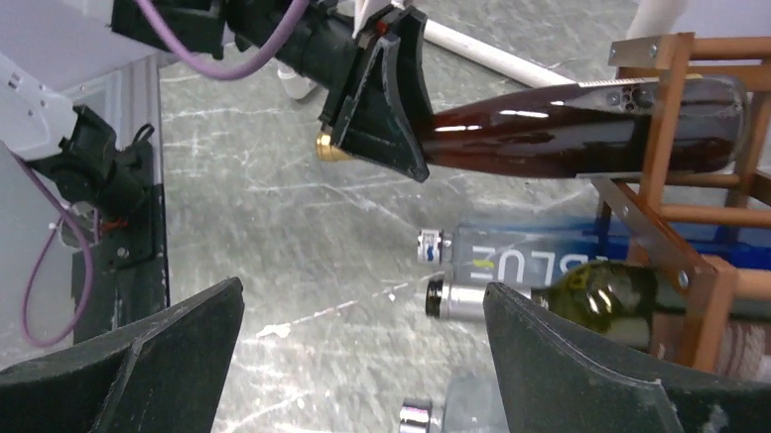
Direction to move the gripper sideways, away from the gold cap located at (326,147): right.
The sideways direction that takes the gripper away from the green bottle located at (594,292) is left.
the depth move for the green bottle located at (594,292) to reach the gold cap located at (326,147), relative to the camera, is farther
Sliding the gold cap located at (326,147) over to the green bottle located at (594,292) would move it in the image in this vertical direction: down.
